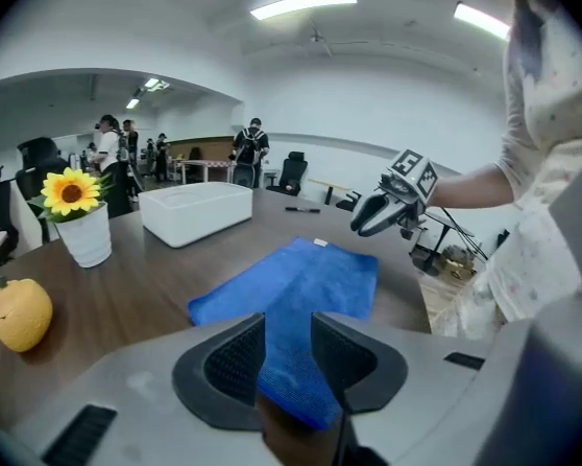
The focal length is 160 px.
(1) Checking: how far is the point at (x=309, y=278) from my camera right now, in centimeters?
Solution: 25.9
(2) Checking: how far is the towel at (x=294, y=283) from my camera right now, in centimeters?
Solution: 24.3
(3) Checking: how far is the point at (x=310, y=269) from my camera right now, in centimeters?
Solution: 28.5
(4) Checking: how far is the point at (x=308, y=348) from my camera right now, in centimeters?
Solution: 15.2
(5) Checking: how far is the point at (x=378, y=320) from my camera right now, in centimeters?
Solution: 19.8
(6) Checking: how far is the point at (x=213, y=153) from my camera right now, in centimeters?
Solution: 351.5
